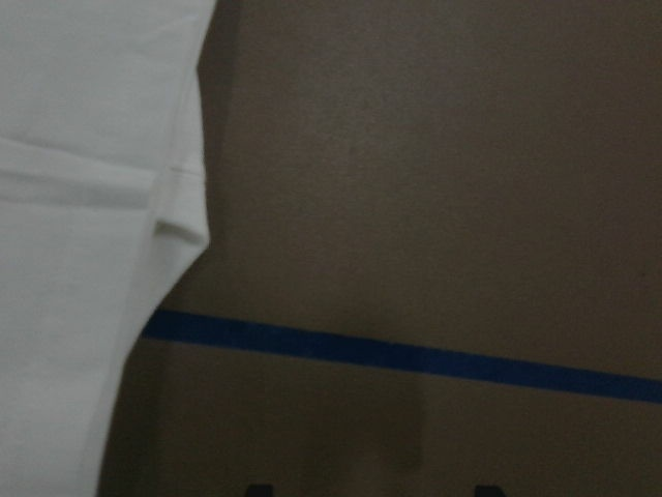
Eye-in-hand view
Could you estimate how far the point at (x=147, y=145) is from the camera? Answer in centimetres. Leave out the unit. 16.8
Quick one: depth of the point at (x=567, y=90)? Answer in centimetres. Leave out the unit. 23.1
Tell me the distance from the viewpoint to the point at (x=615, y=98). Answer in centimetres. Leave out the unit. 23.8
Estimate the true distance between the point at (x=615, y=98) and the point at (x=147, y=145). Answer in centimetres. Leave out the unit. 22.1
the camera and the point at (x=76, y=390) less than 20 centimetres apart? yes
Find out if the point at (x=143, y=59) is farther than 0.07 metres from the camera yes
